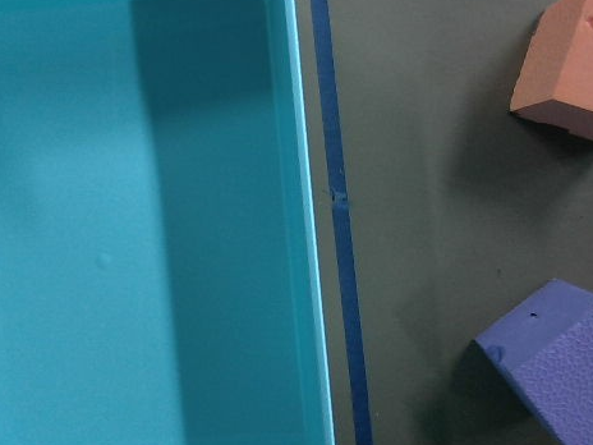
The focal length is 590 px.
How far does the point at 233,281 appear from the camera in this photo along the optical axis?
0.354 m

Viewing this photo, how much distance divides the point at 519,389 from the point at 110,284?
23.2 centimetres

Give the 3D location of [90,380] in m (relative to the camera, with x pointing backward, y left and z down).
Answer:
(-0.357, 0.125, 0.095)

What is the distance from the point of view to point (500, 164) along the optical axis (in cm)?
35.3

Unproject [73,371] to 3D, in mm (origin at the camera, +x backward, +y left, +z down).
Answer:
(-356, 135, 90)

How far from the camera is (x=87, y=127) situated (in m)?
0.343

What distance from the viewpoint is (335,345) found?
1.184ft

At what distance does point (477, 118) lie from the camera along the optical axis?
350 millimetres

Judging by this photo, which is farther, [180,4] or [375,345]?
[375,345]

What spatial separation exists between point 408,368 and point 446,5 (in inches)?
8.43

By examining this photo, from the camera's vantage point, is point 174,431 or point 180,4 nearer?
point 180,4

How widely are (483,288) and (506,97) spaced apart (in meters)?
0.112

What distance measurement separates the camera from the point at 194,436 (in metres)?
0.362

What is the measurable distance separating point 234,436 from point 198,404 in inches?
1.14

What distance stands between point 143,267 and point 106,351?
0.056 m

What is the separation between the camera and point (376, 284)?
0.358 meters

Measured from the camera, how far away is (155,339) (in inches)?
14.00

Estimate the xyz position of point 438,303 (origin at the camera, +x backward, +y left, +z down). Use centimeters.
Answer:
(-36.0, -8.4, 4.8)

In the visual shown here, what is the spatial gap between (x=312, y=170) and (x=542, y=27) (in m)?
0.151

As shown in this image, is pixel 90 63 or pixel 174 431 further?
pixel 174 431

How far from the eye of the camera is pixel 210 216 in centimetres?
35.0
